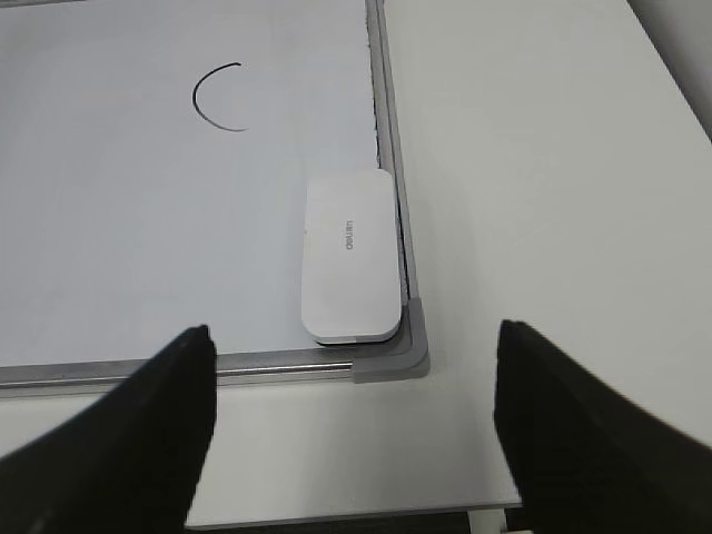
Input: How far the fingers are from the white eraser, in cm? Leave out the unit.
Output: 22.3
